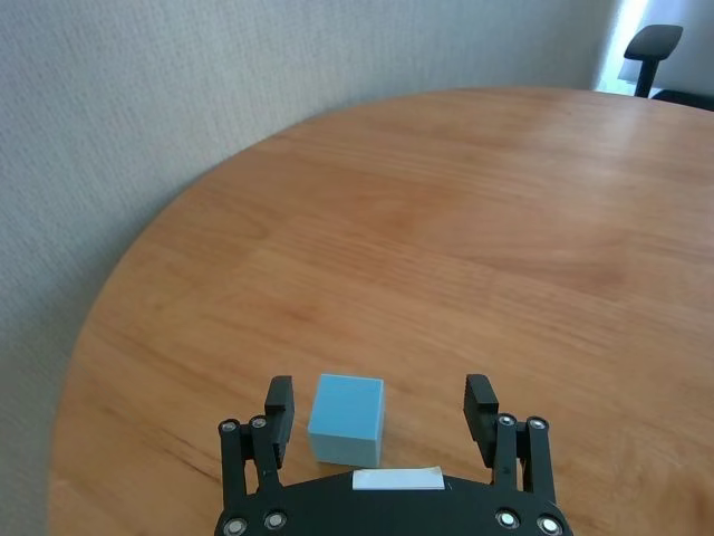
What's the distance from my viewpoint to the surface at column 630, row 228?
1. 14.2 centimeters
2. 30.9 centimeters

2.

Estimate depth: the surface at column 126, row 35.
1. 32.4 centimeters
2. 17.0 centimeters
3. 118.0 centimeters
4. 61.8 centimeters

1.

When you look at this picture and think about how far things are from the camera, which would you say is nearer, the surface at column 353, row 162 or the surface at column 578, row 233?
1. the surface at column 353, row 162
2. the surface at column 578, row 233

2.

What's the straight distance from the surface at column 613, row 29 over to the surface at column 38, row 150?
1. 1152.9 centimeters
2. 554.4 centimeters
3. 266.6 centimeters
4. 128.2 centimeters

4.

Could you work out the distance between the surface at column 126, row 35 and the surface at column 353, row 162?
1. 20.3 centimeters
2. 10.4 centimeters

1.

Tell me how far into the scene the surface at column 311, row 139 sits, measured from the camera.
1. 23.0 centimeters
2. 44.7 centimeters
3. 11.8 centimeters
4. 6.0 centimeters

2.

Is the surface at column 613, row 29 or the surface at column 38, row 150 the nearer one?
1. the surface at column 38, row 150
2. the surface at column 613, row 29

1.

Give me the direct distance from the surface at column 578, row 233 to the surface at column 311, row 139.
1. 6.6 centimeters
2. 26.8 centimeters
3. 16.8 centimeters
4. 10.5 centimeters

2.

